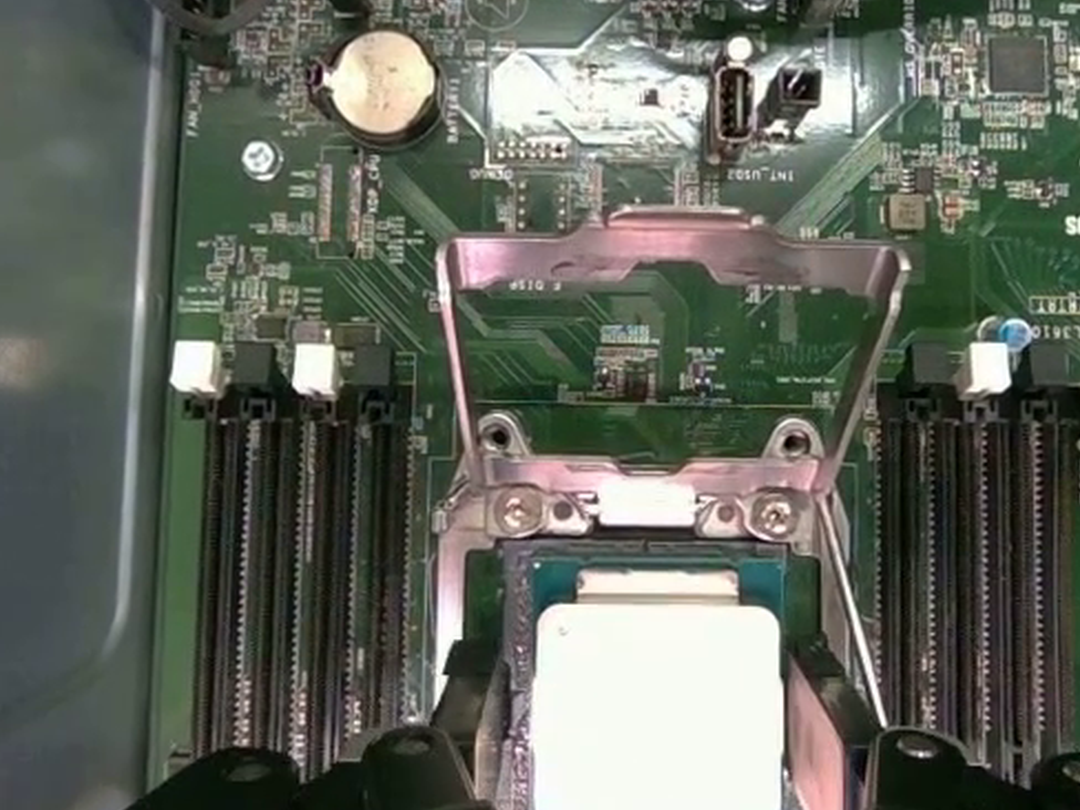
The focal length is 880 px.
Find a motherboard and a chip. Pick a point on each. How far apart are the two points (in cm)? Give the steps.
Motherboard: pixel (1072, 481), depth ≈ 15.7 cm
Chip: pixel (1019, 71), depth ≈ 17.0 cm
Offset across the image ≈ 7.7 cm
Depth offset = 17.0 − 15.7 = 1.3 cm
Total distance = √(offset across the image² + depth offset²) = √(7.7² + 1.3²) = 7.8 cm
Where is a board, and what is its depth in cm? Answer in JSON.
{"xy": [963, 127], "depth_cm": 17.0}
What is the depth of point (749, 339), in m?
0.166
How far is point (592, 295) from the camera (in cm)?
16.6
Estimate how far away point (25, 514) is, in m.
0.128
